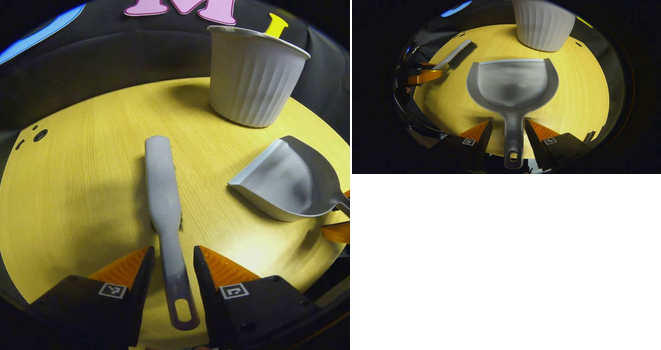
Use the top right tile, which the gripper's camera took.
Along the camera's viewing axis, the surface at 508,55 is 22.7 cm out.
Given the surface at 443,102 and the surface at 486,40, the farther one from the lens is the surface at 486,40.
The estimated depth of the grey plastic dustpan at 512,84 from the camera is 18.1 cm.
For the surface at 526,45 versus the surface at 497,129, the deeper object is the surface at 526,45.
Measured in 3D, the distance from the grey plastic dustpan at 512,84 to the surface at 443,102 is 23.7 cm.
